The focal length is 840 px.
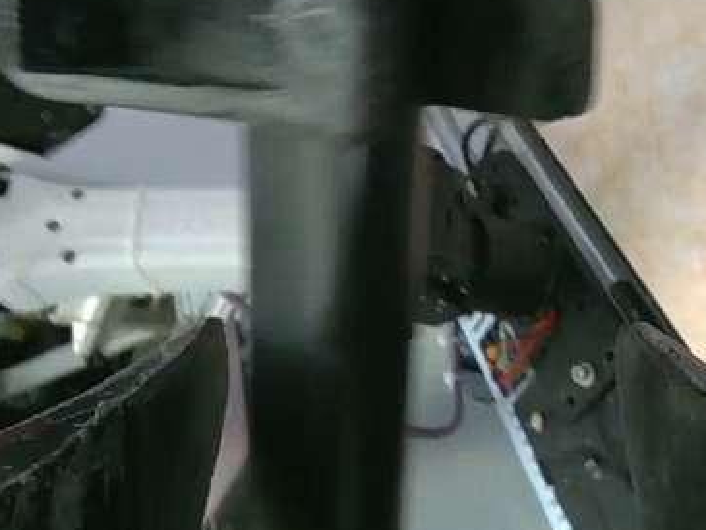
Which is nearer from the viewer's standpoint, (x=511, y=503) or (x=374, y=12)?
(x=374, y=12)

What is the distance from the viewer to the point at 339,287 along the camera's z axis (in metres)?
0.098

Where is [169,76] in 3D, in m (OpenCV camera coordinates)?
(-0.023, -0.024, 0.107)

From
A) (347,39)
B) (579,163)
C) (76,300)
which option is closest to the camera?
(347,39)

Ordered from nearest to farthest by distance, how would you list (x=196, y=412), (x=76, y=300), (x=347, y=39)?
(x=347, y=39) < (x=196, y=412) < (x=76, y=300)

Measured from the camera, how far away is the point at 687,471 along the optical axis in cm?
10.7

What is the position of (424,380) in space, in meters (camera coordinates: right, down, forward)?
(0.055, 0.086, 0.635)

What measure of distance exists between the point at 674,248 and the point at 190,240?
0.265m

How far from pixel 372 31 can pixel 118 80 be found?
4.9 cm

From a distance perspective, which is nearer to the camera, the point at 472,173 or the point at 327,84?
the point at 327,84

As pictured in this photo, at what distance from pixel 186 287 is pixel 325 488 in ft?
1.239

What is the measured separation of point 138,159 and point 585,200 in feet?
1.438

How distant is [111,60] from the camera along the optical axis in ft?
0.401

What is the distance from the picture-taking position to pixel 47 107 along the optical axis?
0.267m

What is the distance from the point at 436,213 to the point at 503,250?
0.217 ft

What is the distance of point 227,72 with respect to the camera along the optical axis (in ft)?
0.302

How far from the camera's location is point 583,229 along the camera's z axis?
51.0 centimetres

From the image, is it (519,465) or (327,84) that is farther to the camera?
(519,465)

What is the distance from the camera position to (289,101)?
0.263ft

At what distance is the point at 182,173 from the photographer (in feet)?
2.655

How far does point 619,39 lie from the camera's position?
51.2cm

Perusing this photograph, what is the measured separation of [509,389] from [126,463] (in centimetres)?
46.2

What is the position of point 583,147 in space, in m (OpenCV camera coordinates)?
(0.149, -0.076, 0.527)
